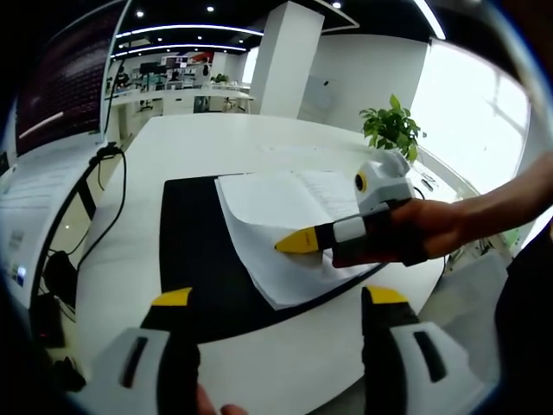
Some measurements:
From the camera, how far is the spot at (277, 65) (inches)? 84.3 in
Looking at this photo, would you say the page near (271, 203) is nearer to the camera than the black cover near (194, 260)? no
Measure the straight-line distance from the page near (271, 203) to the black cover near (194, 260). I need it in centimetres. 17.9 cm
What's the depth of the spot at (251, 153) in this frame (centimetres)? 52.2 cm
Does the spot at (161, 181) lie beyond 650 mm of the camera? no
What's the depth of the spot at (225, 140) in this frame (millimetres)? 573 mm
